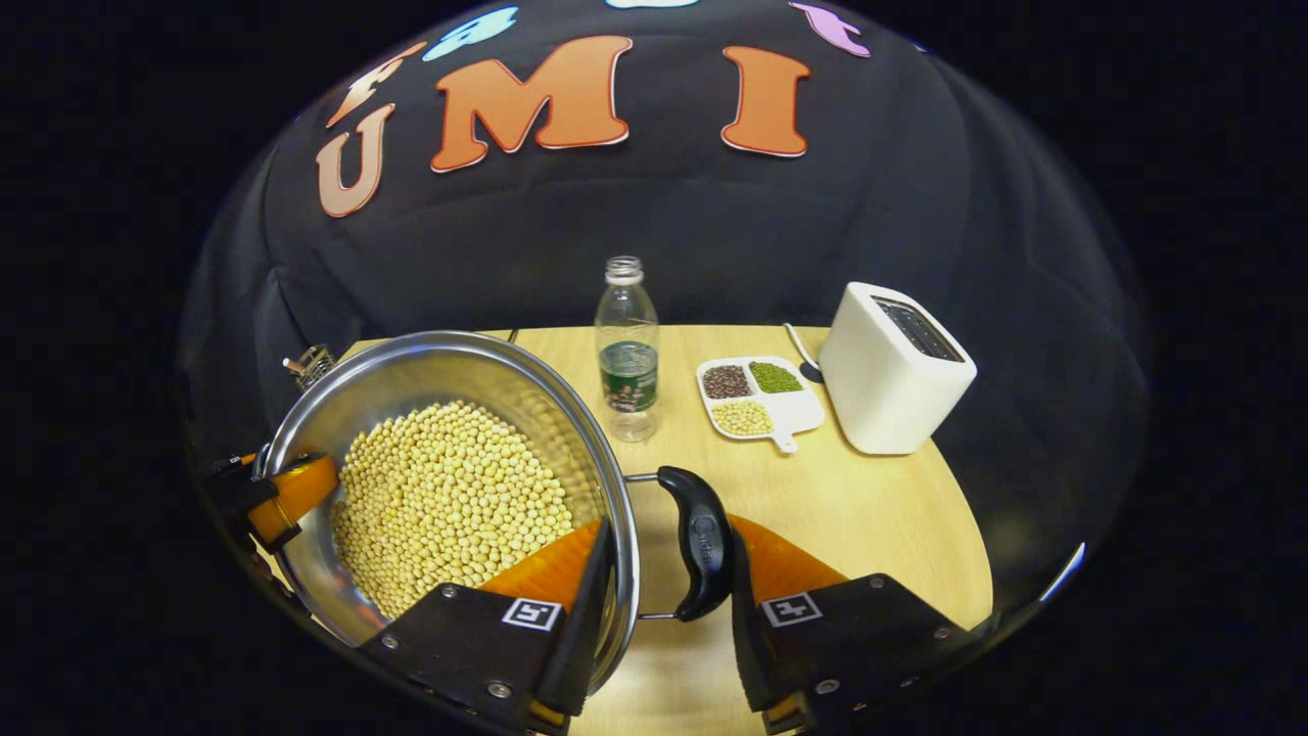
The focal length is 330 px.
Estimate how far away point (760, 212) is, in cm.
48.6
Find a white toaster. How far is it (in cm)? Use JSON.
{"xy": [896, 366], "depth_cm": 26.0}
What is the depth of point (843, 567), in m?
0.22
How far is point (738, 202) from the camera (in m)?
0.47
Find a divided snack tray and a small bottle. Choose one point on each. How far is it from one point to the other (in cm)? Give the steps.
Divided snack tray: pixel (792, 407), depth ≈ 38.8 cm
Small bottle: pixel (624, 315), depth ≈ 26.7 cm
Gap across the image ≈ 22.4 cm
Depth gap = 38.8 - 26.7 = 12.1 cm
Total distance = sqrt(gap across the image^2 + depth gap^2) = sqrt(22.4^2 + 12.1^2) = 25.5 cm
